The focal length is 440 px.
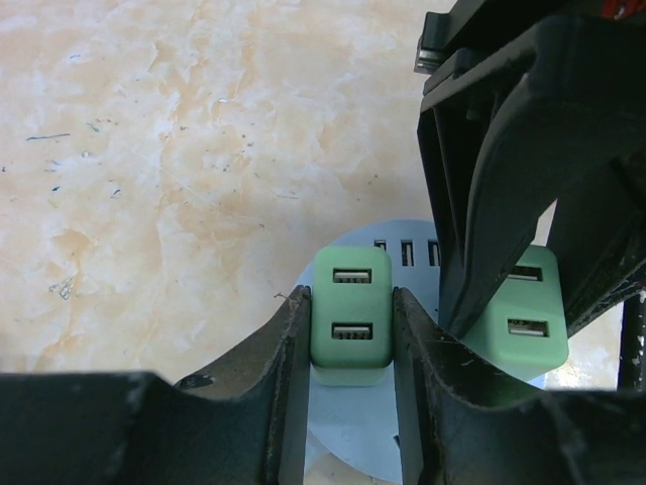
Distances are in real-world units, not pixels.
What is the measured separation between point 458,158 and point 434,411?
0.271 ft

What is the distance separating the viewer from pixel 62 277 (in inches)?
8.93

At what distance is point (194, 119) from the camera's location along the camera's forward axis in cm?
26.8

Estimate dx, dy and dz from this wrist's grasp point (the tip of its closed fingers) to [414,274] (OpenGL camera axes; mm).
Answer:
(28, 6, -31)

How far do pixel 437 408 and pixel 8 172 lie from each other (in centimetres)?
28.3

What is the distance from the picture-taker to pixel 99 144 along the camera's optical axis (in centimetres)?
26.3

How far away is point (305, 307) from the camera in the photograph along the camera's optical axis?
12.8 cm

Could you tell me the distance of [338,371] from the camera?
0.431 feet

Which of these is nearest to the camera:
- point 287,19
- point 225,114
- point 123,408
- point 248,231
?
point 123,408

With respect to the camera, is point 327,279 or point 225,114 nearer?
point 327,279

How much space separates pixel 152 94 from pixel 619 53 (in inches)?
10.90

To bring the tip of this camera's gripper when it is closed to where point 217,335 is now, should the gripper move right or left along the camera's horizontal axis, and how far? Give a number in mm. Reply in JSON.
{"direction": "left", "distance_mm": 60}

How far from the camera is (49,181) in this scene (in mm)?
253

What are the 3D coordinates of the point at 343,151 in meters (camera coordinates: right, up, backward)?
(0.012, 0.053, -0.253)

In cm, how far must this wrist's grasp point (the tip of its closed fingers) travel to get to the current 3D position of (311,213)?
9.5

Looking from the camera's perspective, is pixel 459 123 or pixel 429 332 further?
pixel 459 123

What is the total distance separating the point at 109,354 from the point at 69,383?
7.67 inches

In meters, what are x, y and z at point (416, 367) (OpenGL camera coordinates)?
(0.019, -0.025, -0.085)

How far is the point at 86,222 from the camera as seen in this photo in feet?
0.788

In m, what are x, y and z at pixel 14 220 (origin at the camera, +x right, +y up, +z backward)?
(-0.164, 0.012, -0.243)

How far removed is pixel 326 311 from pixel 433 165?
0.198 feet

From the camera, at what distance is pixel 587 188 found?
5.02 inches

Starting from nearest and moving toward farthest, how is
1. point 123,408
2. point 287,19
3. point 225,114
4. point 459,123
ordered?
point 123,408
point 459,123
point 225,114
point 287,19

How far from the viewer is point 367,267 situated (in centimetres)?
13.9

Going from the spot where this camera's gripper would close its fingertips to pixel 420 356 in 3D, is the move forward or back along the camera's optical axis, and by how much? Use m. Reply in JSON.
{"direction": "back", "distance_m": 0.061}

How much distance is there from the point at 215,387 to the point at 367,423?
11.0 cm

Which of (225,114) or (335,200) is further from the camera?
(225,114)
